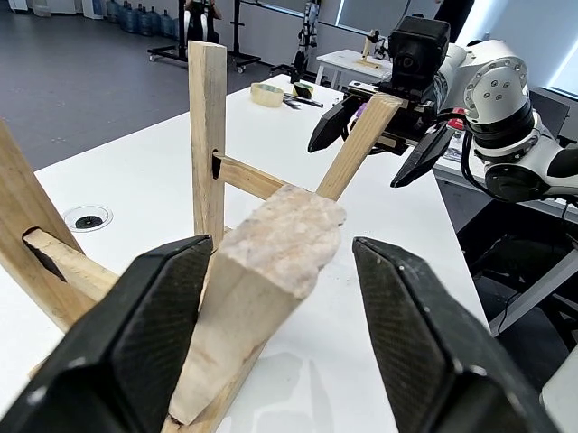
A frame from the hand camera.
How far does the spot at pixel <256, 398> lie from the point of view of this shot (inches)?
About 9.8 inches from the camera.
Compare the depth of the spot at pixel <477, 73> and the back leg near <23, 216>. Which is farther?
I think the spot at pixel <477, 73>.
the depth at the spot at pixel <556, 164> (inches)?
Looks like 12.3 inches.
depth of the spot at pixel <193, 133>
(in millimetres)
About 194 millimetres from the camera.
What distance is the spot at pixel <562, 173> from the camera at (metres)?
0.308 metres.
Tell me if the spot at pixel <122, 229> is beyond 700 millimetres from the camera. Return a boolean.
False
